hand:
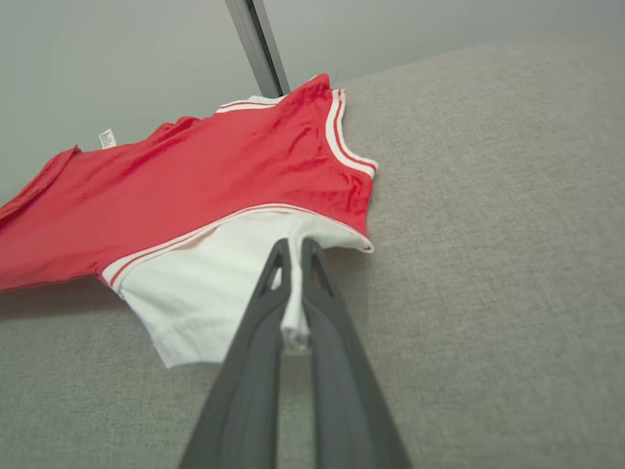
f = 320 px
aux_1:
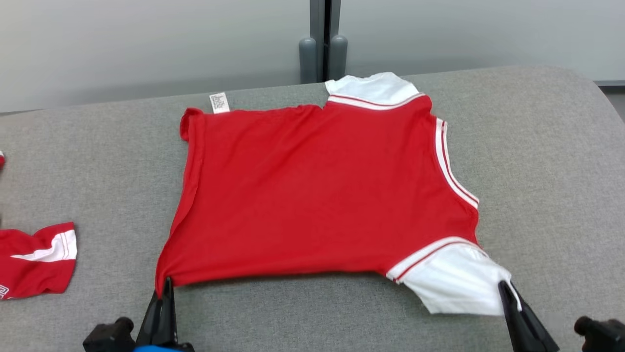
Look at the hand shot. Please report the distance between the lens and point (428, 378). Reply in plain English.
The distance from the camera to point (428, 378) is 15.2 centimetres.

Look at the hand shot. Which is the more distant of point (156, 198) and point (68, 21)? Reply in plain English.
Out of point (156, 198) and point (68, 21), the one further from the camera is point (68, 21).

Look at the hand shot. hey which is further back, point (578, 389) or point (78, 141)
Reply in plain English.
Of point (578, 389) and point (78, 141), the more distant from the viewpoint is point (78, 141).

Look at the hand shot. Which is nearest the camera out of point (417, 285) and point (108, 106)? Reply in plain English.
Between point (417, 285) and point (108, 106), the one closer to the camera is point (417, 285).

